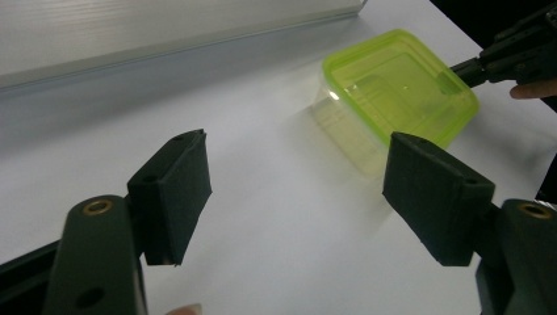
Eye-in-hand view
point column 112, row 91 depth: 19.8 cm
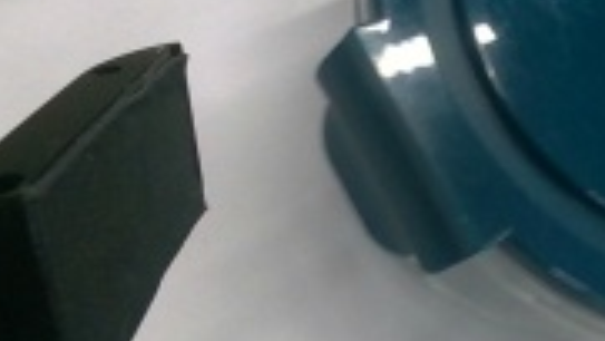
point column 556, row 11 depth: 15.7 cm
